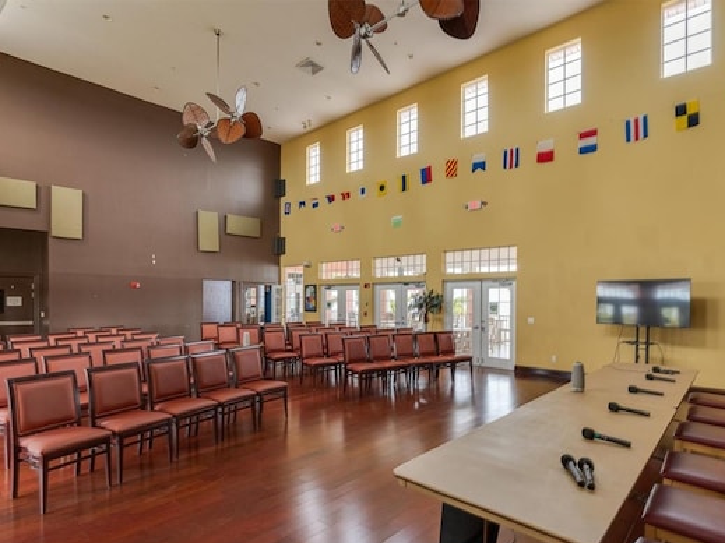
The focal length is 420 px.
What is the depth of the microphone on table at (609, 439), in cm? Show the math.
Edge pixels: (581, 430), (630, 447)
Real size across the line of sight ≈ 27.8 cm
Apparent size = √((630 − 581)² + (447 − 430)²) = 52 px
Distance = focal length × real size / apparent size = 420 × 27.8 / 52 = 224.5 cm
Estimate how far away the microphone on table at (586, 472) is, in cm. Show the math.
Edge pixels: (584, 457), (592, 491)
Real size across the line of sight ≈ 14.9 cm
Apparent size = √((592 − 584)² + (491 − 457)²) = 35 px
Distance = focal length × real size / apparent size = 420 × 14.9 / 35 = 178.8 cm
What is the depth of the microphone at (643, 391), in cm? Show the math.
Edge pixels: (627, 388), (664, 393)
Real size across the line of sight ≈ 28.8 cm
Apparent size = √((664 − 627)² + (393 − 388)²) = 37 px
Distance = focal length × real size / apparent size = 420 × 28.8 / 37 = 326.9 cm
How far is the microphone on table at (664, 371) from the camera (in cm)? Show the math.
Edge pixels: (651, 368), (680, 373)
Real size across the line of sight ≈ 28.5 cm
Apparent size = √((680 − 651)² + (373 − 368)²) = 29 px
Distance = focal length × real size / apparent size = 420 × 28.5 / 29 = 412.8 cm
